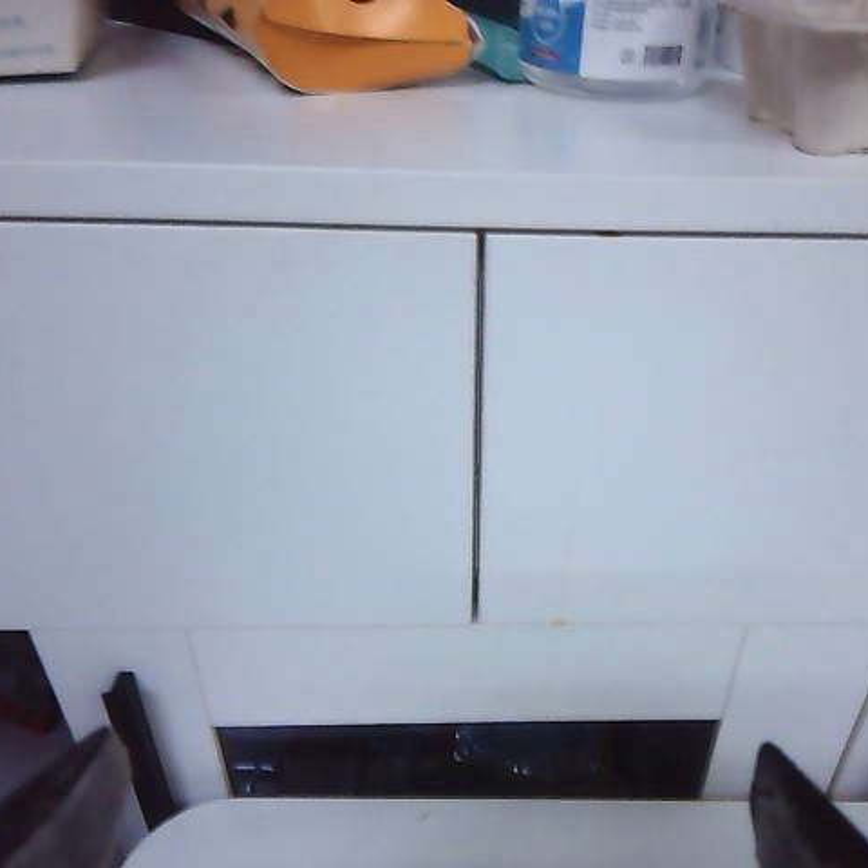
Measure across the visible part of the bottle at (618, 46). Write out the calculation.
Real size ≈ 7.7 cm
Edge pixels: (519, 46), (704, 46)
Apparent size = 704 − 519 = 185 px
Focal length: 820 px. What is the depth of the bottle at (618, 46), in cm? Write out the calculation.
Depth = focal length × real size / apparent size = 820 × 7.7 / 185 = 34.1 cm
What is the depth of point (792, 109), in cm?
29.3
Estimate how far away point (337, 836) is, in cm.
40.9
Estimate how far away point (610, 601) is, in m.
0.364
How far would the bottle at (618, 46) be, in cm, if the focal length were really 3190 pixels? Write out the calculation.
Depth = focal length × real size / apparent size = 3190 × 7.7 / 185 = 132.8 cm
